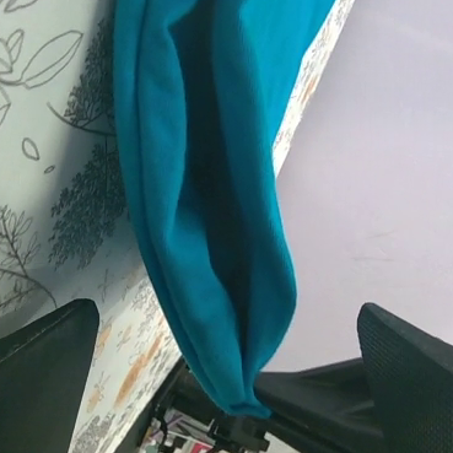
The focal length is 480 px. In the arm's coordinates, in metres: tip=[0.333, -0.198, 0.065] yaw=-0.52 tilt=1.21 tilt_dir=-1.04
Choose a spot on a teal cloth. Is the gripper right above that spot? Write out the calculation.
Teal cloth: at (216, 28)
Going straight down, the gripper lands at: (222, 311)
Error right in the image ≈ 0.056 m
Error up in the image ≈ 0.051 m
Image right, in the arm's axes = (cos(yaw), sin(yaw)) = (cos(-0.52), sin(-0.52)) = (0.868, -0.497)
Image up, in the arm's axes = (-sin(yaw), cos(yaw)) = (0.497, 0.868)
Move = error right × image right + error up × image up = 0.056 × (0.868, -0.497) + 0.051 × (0.497, 0.868) = (0.074, 0.016) m
New position = tip + move = (0.333, -0.198) + (0.074, 0.016) = (0.407, -0.182) m
Length of the move = √(0.074² + 0.016²) = 0.076 m
Lined up (within 0.02 m)? 0.076 ≥ 0.02, so no
